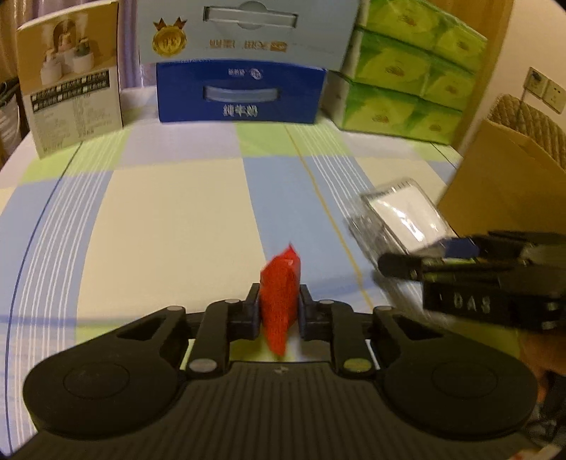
the spot at pixel 339,45 depth (from camera) = 28.5 cm
depth to the spot at pixel 333,48 = 28.8 cm
the spot at pixel 153,139 depth value = 28.5 cm
camera-to-spot at pixel 81,304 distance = 14.0 cm
additional distance the spot at pixel 217,294 beyond the spot at pixel 457,380 = 12.6 cm
the spot at pixel 468,171 distance to camera = 22.5 cm
the spot at pixel 468,171–the spot at pixel 339,45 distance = 22.8 cm
spatial distance the spot at pixel 333,48 to the spot at pixel 81,304 = 38.8 cm
